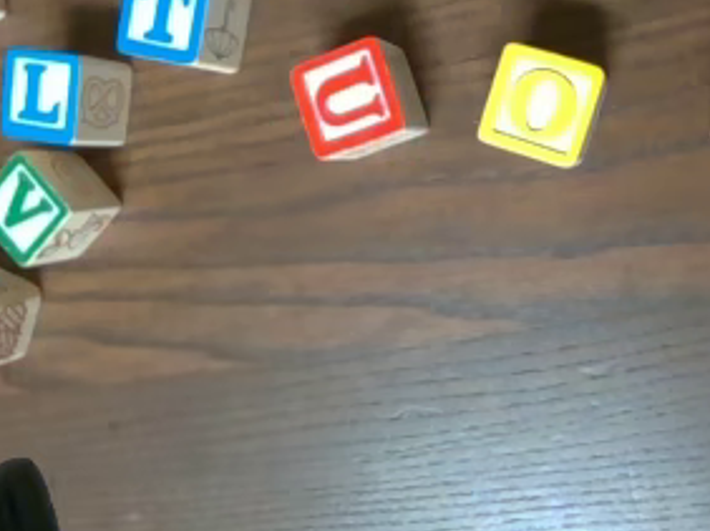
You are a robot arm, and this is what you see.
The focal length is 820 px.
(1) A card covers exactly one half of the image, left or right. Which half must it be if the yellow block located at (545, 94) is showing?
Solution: left
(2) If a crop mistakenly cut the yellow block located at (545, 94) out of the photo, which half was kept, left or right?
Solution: left
